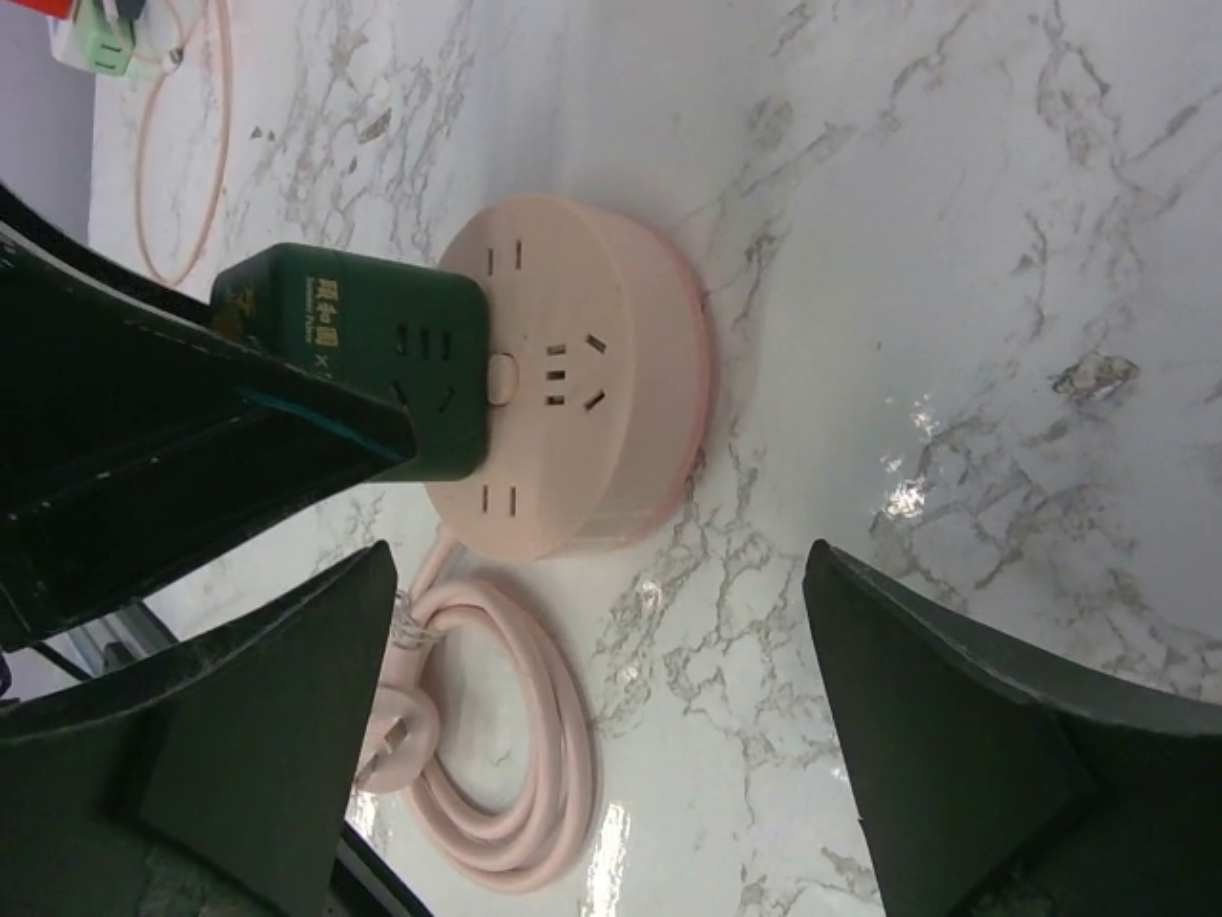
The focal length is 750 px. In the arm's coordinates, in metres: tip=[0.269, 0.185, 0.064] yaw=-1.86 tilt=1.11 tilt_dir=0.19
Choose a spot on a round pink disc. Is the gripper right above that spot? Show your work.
Round pink disc: pixel (573, 384)
Going straight down, the gripper lands at: (744, 549)
Gap right in the picture ≈ -0.029 m
Gap up in the picture ≈ 0.041 m
Picture right, in the arm's axes = (cos(yaw), sin(yaw)) = (cos(-1.86), sin(-1.86)) = (-0.285, -0.958)
Picture up, in the arm's axes = (-sin(yaw), cos(yaw)) = (0.958, -0.285)
Move = gap right × picture right + gap up × picture up = -0.029 × (-0.285, -0.958) + 0.041 × (0.958, -0.285) = (0.048, 0.016) m
New position = tip + move = (0.269, 0.185) + (0.048, 0.016) = (0.317, 0.201) m
Distance to move = √(0.048² + 0.016²) = 0.051 m
Lined up (within 0.02 m)? 0.051 ≥ 0.02, so no
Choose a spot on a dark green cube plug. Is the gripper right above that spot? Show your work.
Dark green cube plug: pixel (365, 363)
Going straight down, the gripper lands at: (744, 549)
Gap right in the picture ≈ -0.063 m
Gap up in the picture ≈ 0.046 m
Picture right, in the arm's axes = (cos(yaw), sin(yaw)) = (cos(-1.86), sin(-1.86)) = (-0.285, -0.958)
Picture up, in the arm's axes = (-sin(yaw), cos(yaw)) = (0.958, -0.285)
Move = gap right × picture right + gap up × picture up = -0.063 × (-0.285, -0.958) + 0.046 × (0.958, -0.285) = (0.062, 0.047) m
New position = tip + move = (0.269, 0.185) + (0.062, 0.047) = (0.331, 0.232) m
Distance to move = √(0.062² + 0.047²) = 0.078 m
Lined up (within 0.02 m)? 0.078 ≥ 0.02, so no
